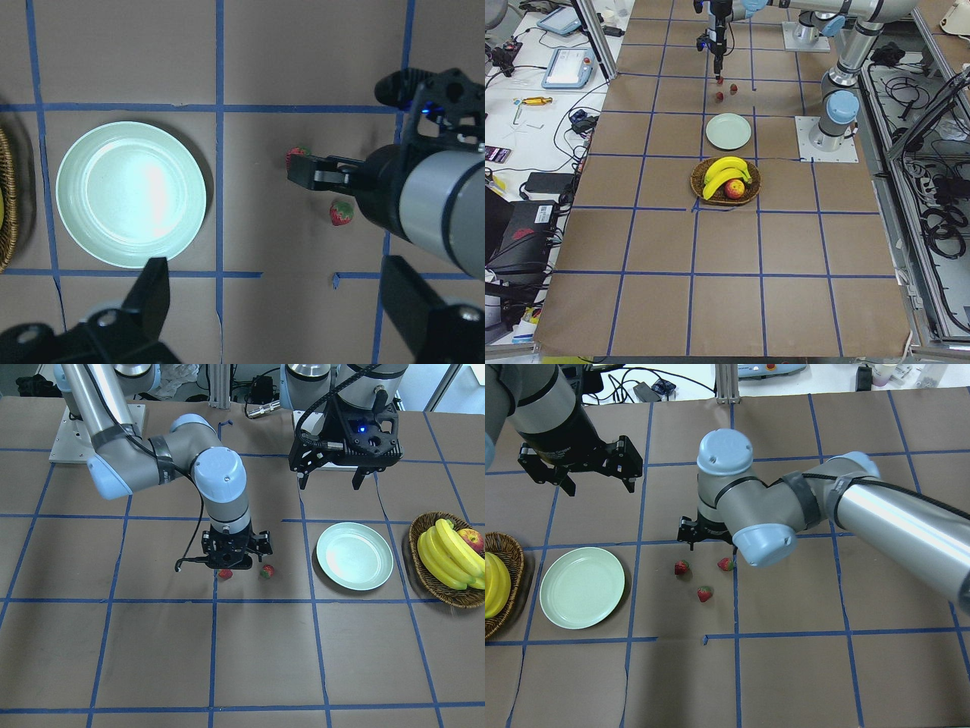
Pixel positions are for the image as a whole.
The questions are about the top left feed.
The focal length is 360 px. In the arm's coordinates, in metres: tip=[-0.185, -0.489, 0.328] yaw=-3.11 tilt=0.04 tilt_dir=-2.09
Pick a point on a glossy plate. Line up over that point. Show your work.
Glossy plate: pixel (84, 228)
Where the gripper would land: (257, 167)
Error right in the picture ≈ -0.241 m
Error up in the picture ≈ -0.079 m
Picture right, in the arm's axes = (cos(yaw), sin(yaw)) = (cos(-3.11), sin(-3.11)) = (-1.000, -0.032)
Picture up, in the arm's axes = (-sin(yaw), cos(yaw)) = (0.032, -1.000)
Move = error right · picture right + error up · picture up = -0.241 · (-1.000, -0.032) + (-0.079) · (0.032, -1.000) = (0.238, 0.087) m
New position = tip + move = (-0.185, -0.489) + (0.238, 0.087) = (0.053, -0.402) m
Distance to move = √(0.238² + 0.087²) = 0.253 m
Already lined up (within 0.02 m)? 0.253 ≥ 0.02, so no
